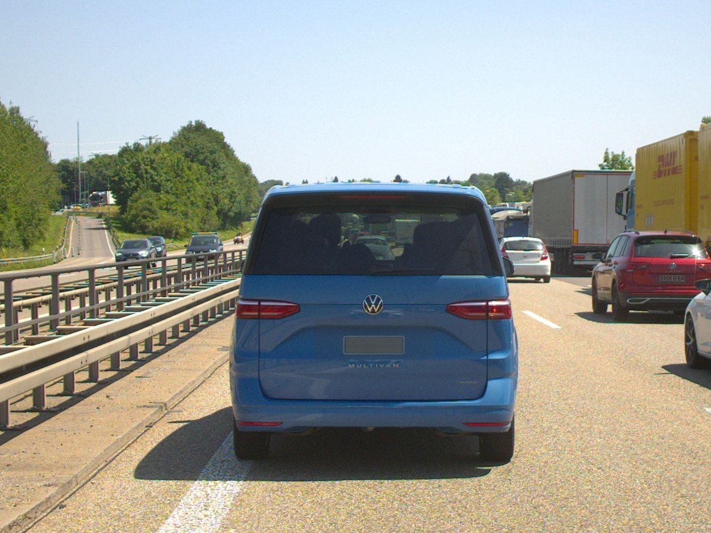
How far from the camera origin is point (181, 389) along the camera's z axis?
1547 centimetres

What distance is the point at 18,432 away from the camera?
12040 millimetres

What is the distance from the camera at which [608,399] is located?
1545 cm

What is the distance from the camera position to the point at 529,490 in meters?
10.0

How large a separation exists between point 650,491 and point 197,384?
700 cm

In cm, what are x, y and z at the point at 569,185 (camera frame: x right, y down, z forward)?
(862, -325, 6637)

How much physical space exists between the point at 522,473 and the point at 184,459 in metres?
2.33

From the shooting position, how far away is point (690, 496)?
9.81 meters

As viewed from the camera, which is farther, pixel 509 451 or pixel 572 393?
pixel 572 393

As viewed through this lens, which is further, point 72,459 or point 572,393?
point 572,393

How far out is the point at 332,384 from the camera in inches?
407

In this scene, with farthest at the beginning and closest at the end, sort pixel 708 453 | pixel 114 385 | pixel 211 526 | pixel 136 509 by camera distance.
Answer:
pixel 114 385, pixel 708 453, pixel 136 509, pixel 211 526

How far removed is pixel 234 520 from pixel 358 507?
808 mm

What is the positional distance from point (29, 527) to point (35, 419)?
4.62m

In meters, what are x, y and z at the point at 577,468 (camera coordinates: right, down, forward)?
(1.47, 1.33, 10.90)

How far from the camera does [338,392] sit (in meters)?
10.3

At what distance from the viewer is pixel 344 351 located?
10.3 m

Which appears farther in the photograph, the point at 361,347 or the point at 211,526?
the point at 361,347

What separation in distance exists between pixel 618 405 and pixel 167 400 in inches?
159

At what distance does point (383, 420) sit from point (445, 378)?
473 mm

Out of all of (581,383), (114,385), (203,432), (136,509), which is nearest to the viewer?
(136,509)

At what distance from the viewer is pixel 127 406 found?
14022 millimetres

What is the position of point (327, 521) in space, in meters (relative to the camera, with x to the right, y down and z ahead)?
(-0.15, 1.37, 8.93)
